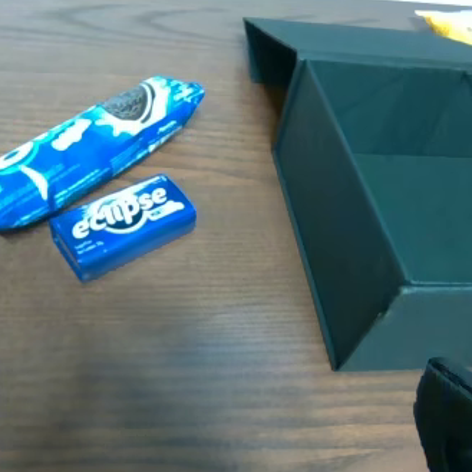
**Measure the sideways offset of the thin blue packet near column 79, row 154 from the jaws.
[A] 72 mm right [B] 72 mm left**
B

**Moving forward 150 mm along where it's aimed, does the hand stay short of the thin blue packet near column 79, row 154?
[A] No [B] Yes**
B

